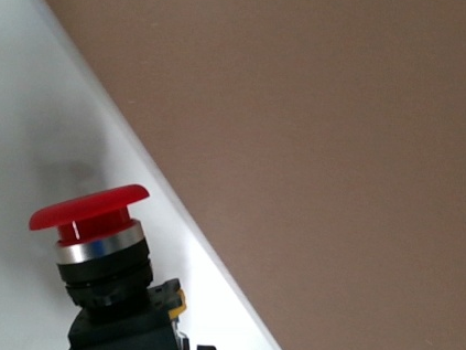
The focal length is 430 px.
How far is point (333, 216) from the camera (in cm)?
35.8
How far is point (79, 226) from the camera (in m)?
0.133
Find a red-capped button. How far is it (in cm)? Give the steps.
Pixel: (97, 215)
Edge pixels: (85, 195), (96, 238)
Apparent span = sqrt((96 - 85)^2 + (238 - 195)^2) = 44 px
Actual span: about 1.4 cm
Distance = focal length * actual span / apparent span = 430 * 1.4 / 44 = 13.7 cm
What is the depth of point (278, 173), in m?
0.350
